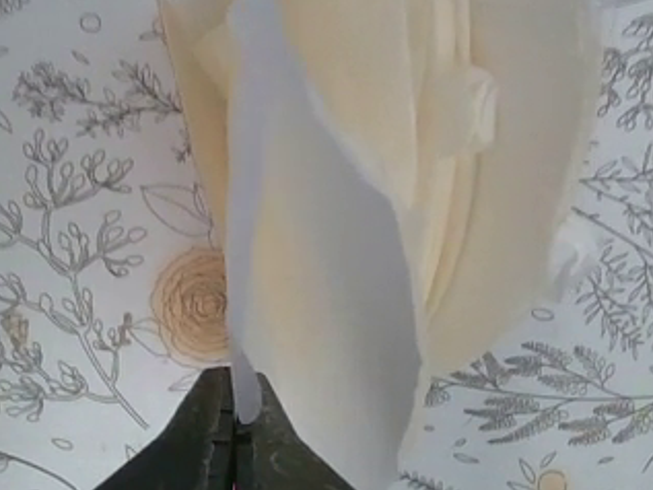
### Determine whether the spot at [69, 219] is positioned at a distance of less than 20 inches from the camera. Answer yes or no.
Yes.

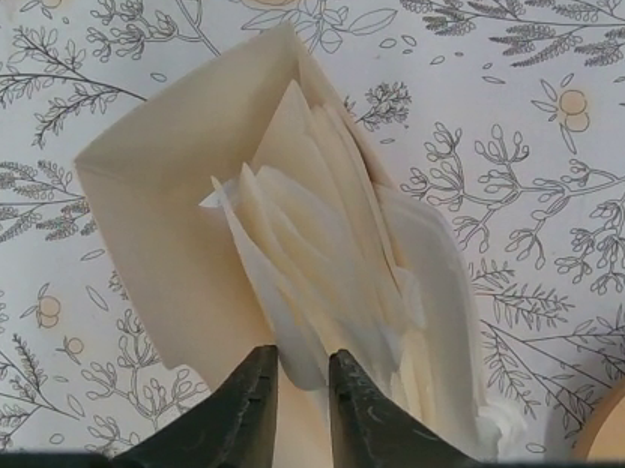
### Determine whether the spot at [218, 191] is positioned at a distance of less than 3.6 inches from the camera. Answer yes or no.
No.

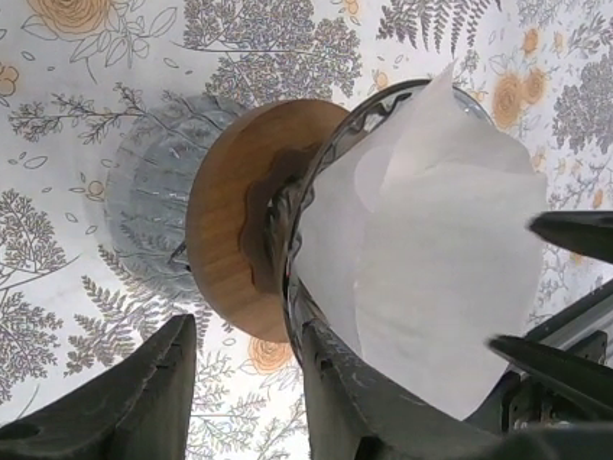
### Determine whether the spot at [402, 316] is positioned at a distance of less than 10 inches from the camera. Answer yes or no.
Yes.

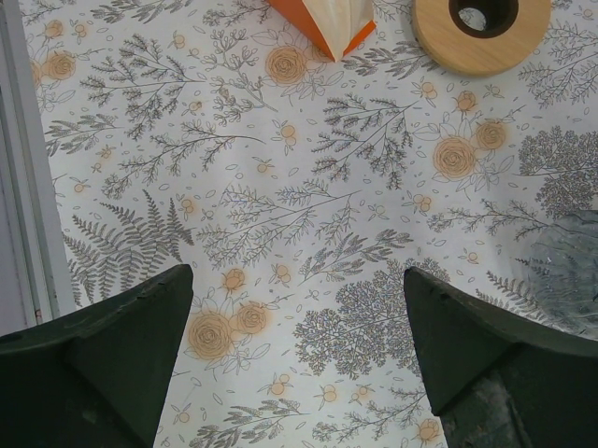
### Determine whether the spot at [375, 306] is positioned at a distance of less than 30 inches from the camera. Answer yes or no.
Yes.

